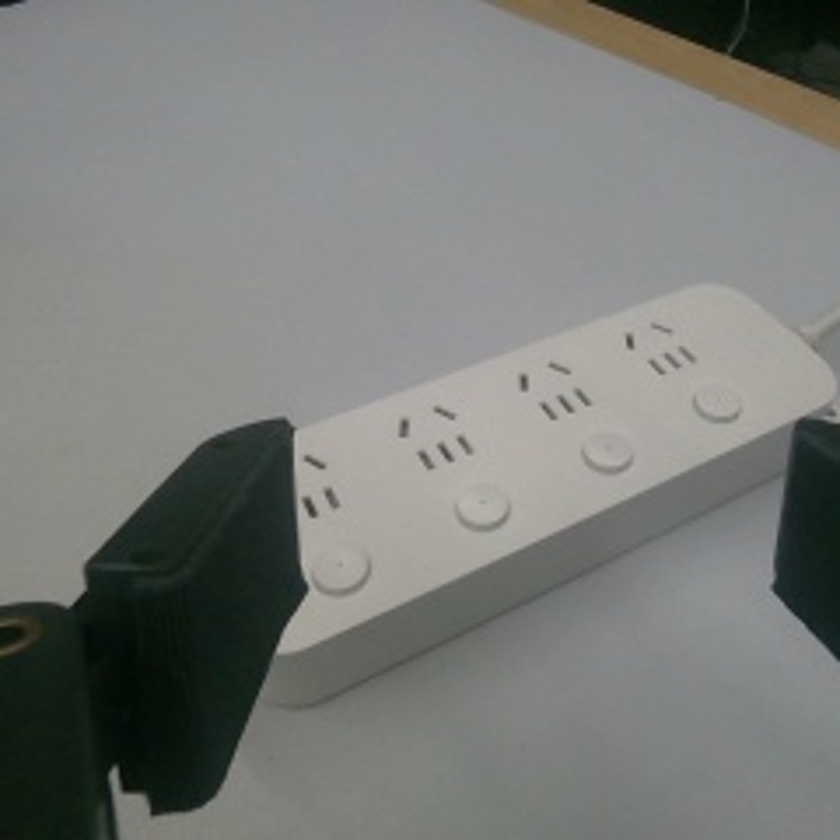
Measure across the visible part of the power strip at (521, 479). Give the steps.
Physical size ~ 7.3 cm
Edge pixels: (467, 368), (569, 579)
Apparent size = sqrt((569 - 467)**2 + (579 - 368)**2) = 234 px
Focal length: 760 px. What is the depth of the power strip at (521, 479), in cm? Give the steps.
Distance from the camera = focal length * physical size / apparent size = 760 * 7.3 / 234 = 23.7 cm
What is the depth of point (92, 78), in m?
0.443
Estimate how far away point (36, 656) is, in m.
0.061
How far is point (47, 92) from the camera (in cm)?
43.1
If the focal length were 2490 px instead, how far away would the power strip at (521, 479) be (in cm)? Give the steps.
Distance from the camera = focal length * physical size / apparent size = 2490 * 7.3 / 234 = 77.7 cm
